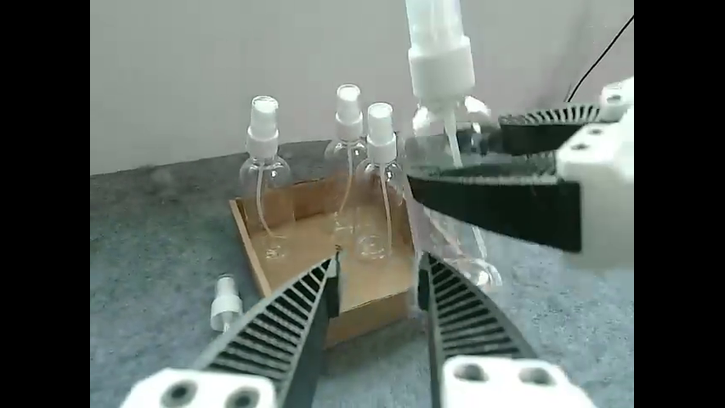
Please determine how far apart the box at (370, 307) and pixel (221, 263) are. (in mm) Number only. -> 148
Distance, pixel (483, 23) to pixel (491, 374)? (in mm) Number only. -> 532
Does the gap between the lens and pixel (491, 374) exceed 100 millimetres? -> no
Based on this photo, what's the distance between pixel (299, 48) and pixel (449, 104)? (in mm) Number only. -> 352
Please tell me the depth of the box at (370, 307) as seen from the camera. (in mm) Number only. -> 265
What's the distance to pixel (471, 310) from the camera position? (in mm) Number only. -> 98
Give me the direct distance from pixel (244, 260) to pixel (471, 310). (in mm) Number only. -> 275
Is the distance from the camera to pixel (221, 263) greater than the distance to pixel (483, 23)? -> no
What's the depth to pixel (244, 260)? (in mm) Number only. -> 339
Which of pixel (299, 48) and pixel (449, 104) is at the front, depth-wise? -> pixel (449, 104)
